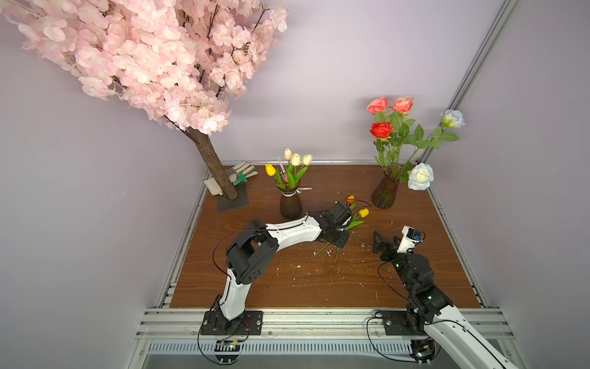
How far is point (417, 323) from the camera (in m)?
0.654
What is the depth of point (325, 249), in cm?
91.3
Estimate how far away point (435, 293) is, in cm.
61.9
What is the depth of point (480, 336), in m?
0.519
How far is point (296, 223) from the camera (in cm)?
60.2
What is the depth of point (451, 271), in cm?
86.3
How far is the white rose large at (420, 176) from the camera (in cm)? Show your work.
Real span ~ 8.9 cm
Edge pixels: (420, 162), (420, 190)
Span in the image = 190 - 162 = 28 px
Focal length ~ 220 px
Distance from the camera = focal length * real span / span in the image = 220 * 8.9 / 28 = 69.9 cm
